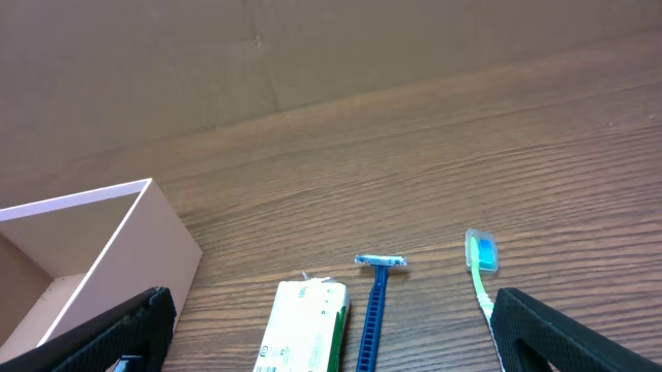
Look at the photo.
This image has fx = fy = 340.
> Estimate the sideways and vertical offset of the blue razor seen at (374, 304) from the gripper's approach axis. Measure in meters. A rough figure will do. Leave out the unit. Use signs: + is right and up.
[0.04, -0.12]
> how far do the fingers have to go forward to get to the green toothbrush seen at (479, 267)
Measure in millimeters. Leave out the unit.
145
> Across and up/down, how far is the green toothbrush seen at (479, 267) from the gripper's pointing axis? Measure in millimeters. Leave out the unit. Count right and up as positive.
[120, -100]
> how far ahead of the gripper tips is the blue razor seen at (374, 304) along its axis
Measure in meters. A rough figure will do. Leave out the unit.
0.13
